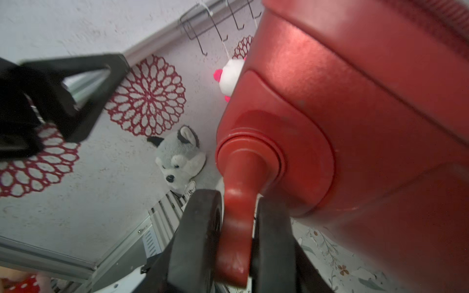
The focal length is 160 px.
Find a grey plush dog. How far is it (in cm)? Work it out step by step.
Pixel: (183, 163)
Endpoints: (163, 175), (206, 157)
Size in pixels = √((206 - 163)² + (175 - 157)²) = 47 px
Actual size ≈ 10.2 cm
Depth = focal length · actual size / size in pixels = 160 · 10.2 / 47 = 34.7 cm
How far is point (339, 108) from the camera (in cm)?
7.1
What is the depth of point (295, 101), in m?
0.081
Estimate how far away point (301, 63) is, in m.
0.071
